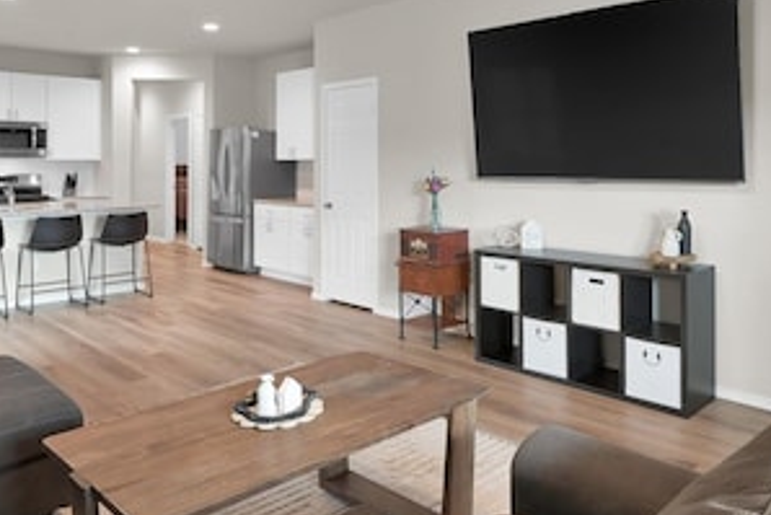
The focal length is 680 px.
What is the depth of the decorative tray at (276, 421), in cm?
209.0
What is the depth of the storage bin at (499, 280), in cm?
438.3
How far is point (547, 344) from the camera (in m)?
4.164
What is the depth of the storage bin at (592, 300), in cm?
391.0
